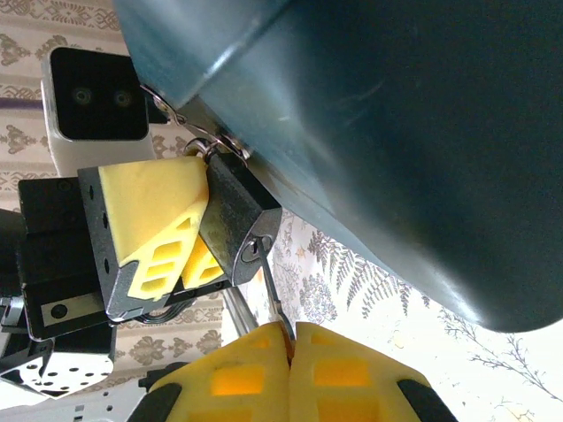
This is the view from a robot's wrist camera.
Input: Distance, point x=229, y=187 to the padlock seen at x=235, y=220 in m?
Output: 0.010
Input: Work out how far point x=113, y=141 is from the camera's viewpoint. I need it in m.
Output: 0.169
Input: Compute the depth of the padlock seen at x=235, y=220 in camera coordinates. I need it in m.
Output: 0.103
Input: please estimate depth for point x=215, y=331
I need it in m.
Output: 0.765
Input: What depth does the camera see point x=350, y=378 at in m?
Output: 0.072
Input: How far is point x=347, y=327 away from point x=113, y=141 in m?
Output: 0.201
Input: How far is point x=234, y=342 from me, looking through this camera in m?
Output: 0.079
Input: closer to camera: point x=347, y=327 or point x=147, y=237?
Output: point x=147, y=237
